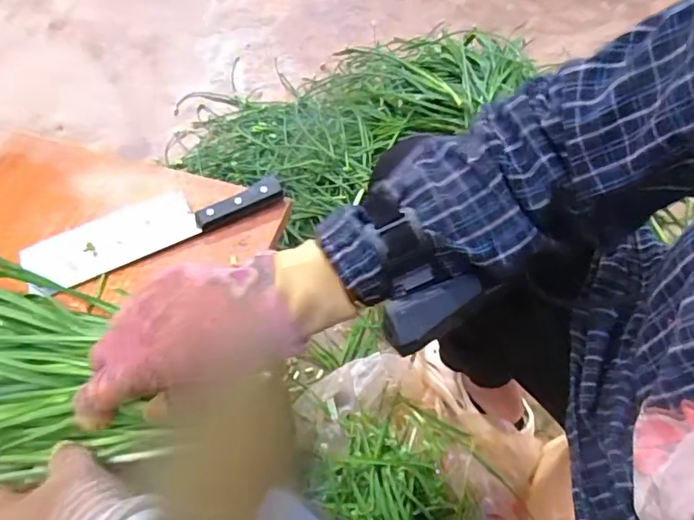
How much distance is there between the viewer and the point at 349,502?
0.623m

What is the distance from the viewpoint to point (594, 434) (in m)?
0.393

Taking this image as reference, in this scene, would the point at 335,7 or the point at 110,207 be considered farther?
the point at 335,7

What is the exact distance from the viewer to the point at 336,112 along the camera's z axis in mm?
1045

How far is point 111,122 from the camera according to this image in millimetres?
1106

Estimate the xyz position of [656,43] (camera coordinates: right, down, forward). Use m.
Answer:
(0.162, -0.113, 0.262)

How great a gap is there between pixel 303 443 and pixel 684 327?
0.537 m

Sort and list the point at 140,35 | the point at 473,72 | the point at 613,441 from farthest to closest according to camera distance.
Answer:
the point at 140,35 → the point at 473,72 → the point at 613,441

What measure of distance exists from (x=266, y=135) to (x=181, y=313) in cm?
71.3

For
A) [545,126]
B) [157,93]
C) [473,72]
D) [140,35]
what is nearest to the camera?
[545,126]

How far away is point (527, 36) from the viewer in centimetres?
130.7

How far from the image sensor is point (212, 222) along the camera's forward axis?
59.0 centimetres

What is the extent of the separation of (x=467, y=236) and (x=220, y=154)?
2.557 ft

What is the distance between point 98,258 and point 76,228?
0.047 m

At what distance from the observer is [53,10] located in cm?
138.2

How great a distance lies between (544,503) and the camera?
23.85 inches

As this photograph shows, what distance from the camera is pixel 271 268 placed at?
33.2 cm

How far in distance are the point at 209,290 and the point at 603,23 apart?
1429 millimetres

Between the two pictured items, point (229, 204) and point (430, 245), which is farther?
point (229, 204)

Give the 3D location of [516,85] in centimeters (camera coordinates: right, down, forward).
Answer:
(27.2, -28.1, 82.0)

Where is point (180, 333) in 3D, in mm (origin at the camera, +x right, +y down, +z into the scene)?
(-96, 43, 312)

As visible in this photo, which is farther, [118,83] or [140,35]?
[140,35]

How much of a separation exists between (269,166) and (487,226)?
649 millimetres
